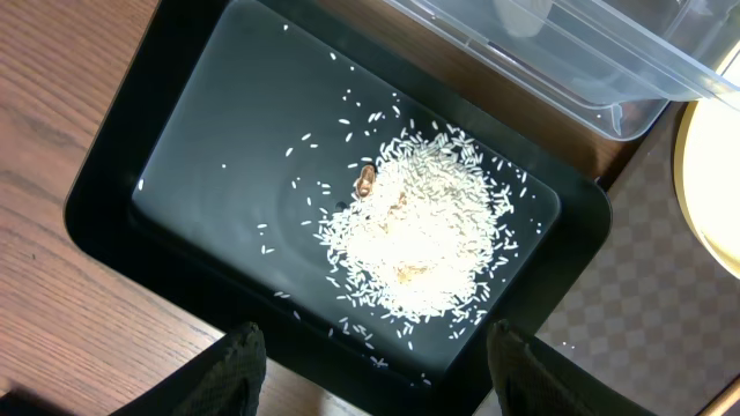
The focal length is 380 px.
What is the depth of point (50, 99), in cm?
24.2
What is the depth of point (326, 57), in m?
0.231
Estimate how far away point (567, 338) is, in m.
0.260
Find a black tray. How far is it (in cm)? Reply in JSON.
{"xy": [268, 82], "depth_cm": 23.5}
